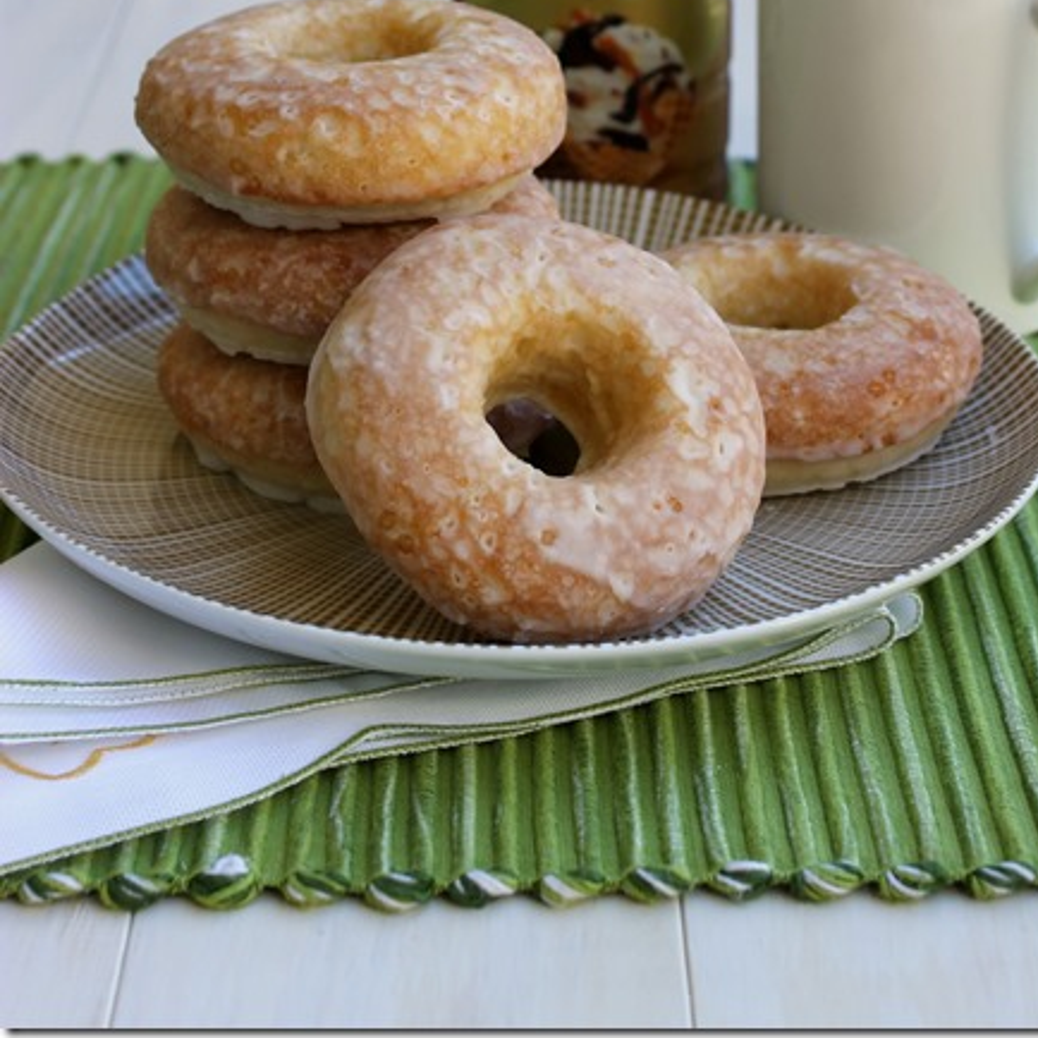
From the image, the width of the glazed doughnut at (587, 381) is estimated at 9 cm.
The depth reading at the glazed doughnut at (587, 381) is 61 cm.
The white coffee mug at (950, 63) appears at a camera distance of 72 cm.
